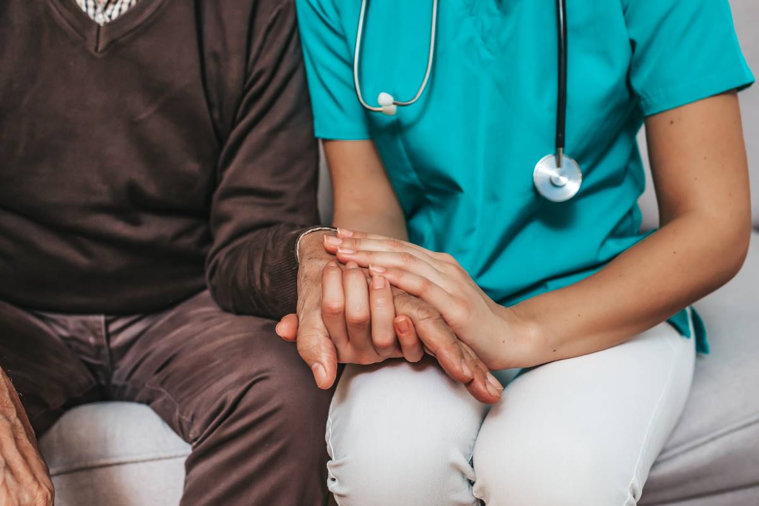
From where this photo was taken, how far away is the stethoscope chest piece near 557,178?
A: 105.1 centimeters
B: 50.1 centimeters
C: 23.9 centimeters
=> A: 105.1 centimeters
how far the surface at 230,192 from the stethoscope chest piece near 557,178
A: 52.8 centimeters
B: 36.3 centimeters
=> B: 36.3 centimeters
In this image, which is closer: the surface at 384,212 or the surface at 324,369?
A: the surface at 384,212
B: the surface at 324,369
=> B: the surface at 324,369
